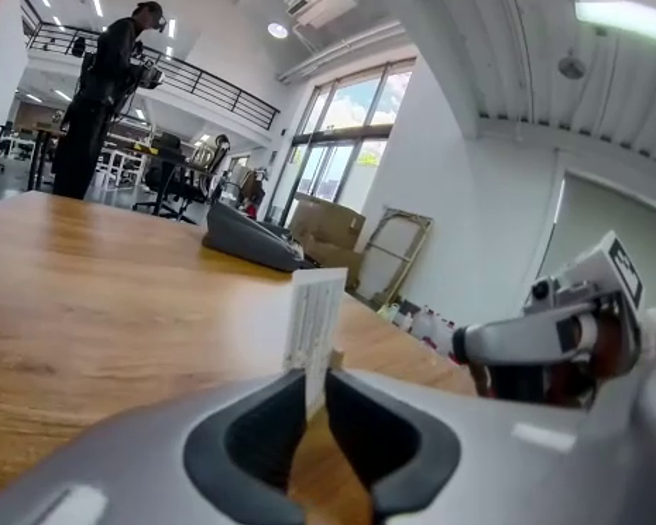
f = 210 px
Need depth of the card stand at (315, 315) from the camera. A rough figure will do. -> ~16 cm
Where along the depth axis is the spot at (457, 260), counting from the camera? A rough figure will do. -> ~219 cm
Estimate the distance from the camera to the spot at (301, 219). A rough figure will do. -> ~283 cm
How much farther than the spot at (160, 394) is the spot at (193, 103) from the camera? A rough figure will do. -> ~390 cm
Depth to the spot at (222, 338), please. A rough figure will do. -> ~24 cm
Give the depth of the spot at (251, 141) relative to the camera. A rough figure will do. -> ~552 cm
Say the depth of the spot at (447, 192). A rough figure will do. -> ~235 cm
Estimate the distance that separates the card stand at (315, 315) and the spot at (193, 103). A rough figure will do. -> ~652 cm
